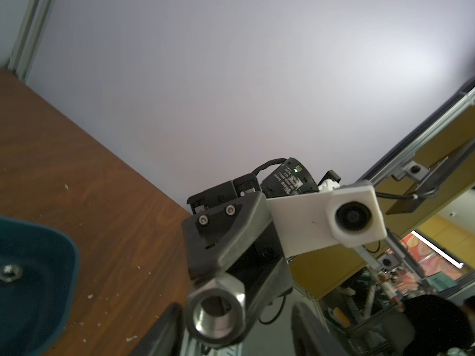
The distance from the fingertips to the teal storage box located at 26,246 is 0.335 m.
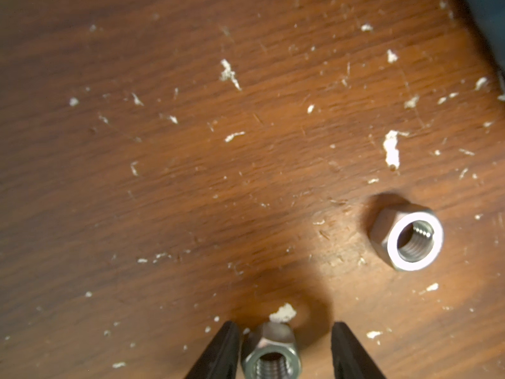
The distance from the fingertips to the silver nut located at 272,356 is 0.015 m.
